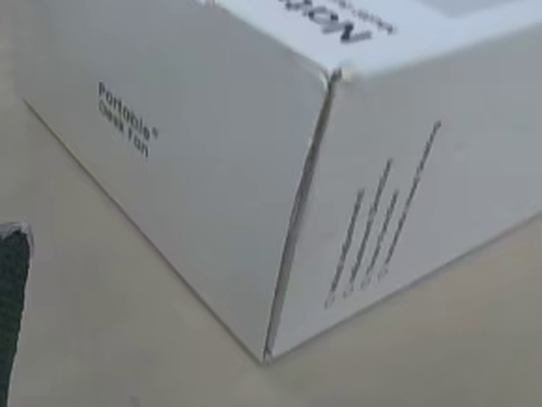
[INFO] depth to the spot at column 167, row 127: 0.185 meters
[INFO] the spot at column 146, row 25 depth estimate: 0.180 meters
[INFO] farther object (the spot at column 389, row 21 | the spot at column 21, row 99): the spot at column 21, row 99
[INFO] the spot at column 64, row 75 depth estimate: 0.223 meters
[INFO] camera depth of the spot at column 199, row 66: 0.167 meters
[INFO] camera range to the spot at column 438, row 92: 0.162 meters
